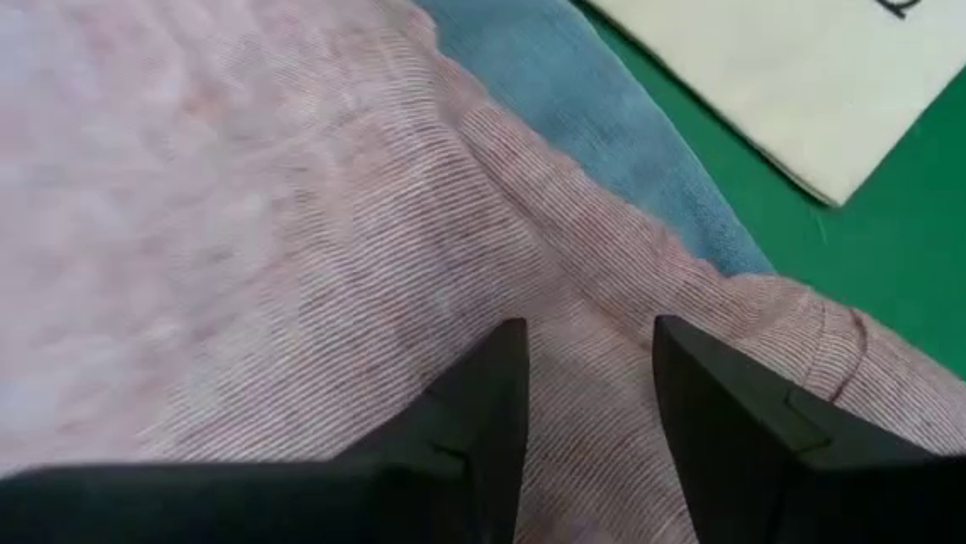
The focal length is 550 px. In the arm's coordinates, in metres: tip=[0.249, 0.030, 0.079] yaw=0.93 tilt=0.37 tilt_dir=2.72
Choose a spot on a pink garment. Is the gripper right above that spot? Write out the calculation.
Pink garment: pixel (289, 215)
Where the gripper would land: (593, 335)
Offset right in the picture ~ -0.063 m
Offset up in the picture ~ 0.026 m
Picture right, in the arm's axes = (cos(yaw), sin(yaw)) = (cos(0.93), sin(0.93)) = (0.598, 0.802)
Picture up, in the arm's axes = (-sin(yaw), cos(yaw)) = (-0.802, 0.598)
Move = offset right * picture right + offset up * picture up = -0.063 * (0.598, 0.802) + 0.026 * (-0.802, 0.598) = (-0.059, -0.035) m
Target = tip + move = (0.249, 0.030) + (-0.059, -0.035) = (0.190, -0.005) m
Length of the move = sqrt((-0.059)**2 + (-0.035)**2) = 0.069 m
Lined up (within 0.02 m)? 0.069 >= 0.02, so no
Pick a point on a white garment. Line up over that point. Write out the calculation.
White garment: pixel (817, 53)
Where the gripper would land: (593, 335)
Offset right in the picture ~ 0.080 m
Offset up in the picture ~ 0.090 m
Picture right, in the arm's axes = (cos(yaw), sin(yaw)) = (cos(0.93), sin(0.93)) = (0.598, 0.802)
Picture up, in the arm's axes = (-sin(yaw), cos(yaw)) = (-0.802, 0.598)
Move = offset right * picture right + offset up * picture up = 0.080 * (0.598, 0.802) + 0.090 * (-0.802, 0.598) = (-0.024, 0.118) m
Target = tip + move = (0.249, 0.030) + (-0.024, 0.118) = (0.225, 0.148) m
Length of the move = sqrt((-0.024)**2 + 0.118**2) = 0.120 m
Lined up to begin with (within 0.02 m)? 0.120 >= 0.02, so no
